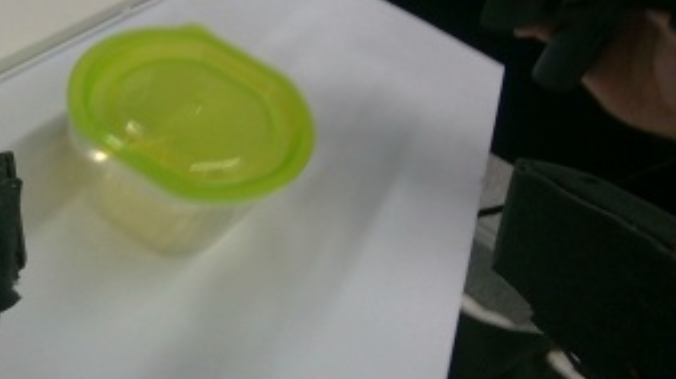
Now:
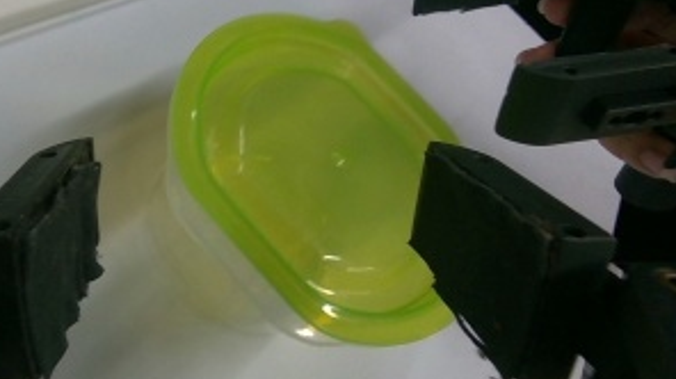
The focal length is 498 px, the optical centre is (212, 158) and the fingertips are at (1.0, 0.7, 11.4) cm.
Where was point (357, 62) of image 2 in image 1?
[203, 46]
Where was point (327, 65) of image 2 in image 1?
[181, 54]
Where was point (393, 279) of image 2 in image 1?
[264, 149]
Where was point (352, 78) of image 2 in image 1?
[202, 58]
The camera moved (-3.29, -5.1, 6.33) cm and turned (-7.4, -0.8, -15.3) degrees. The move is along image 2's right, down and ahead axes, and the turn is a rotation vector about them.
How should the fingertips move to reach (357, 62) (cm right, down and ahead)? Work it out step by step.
Match in image 1: (203, 46)
Lens distortion: small
Corrected for the turn = (203, 46) rotated by (7.4, 0.8, 15.3) degrees = (249, -21)
Parallax in x = 249 - 357 = -108 px
Pixels from centre = 249 - 212 = 37 px
Depth = (focal length × move right - pixels from centre × move ahead) / parallax = (498 × (-3.29) - 37 × 6.33) / (-108) = (-1638.42 - 234.21) / (-108) = -1872.63 / (-108) = 17.3 cm
Right of the camera = (x - centre x) × depth / focal length = (357 - 212) × 17.3 / 498 = 5.0 cm
Down from the camera = (y - centre y) × depth / focal length = (62 - 158) × 17.3 / 498 = -3.3 cm
Offset = (right, down, depth) - fingertips = (5.0, -3.3, 17.3) - (1.0, 0.7, 11.4) = (4.0, -4.0, 5.9) cm
Is that point where the fingertips would close? no
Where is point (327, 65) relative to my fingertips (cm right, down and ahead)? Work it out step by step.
Match in image 1: (181, 54)
Lens distortion: small
Corrected for the turn = (181, 54) rotated by (7.4, 0.8, 15.3) degrees = (225, -18)
Parallax in x = 225 - 327 = -102 px
Pixels from centre = 225 - 212 = 13 px
Depth = (focal length × move right - pixels from centre × move ahead) / parallax = (498 × (-3.29) - 13 × 6.33) / (-102) = (-1638.42 - 82.29) / (-102) = -1720.71 / (-102) = 16.9 cm
Right of the camera = (x - centre x) × depth / focal length = (327 - 212) × 16.9 / 498 = 3.9 cm
Down from the camera = (y - centre y) × depth / focal length = (65 - 158) × 16.9 / 498 = -3.2 cm
Offset = (right, down, depth) - fingertips = (3.9, -3.2, 16.9) - (1.0, 0.7, 11.4) = (2.9, -3.9, 5.5) cm
Is that point where the fingertips would close? no
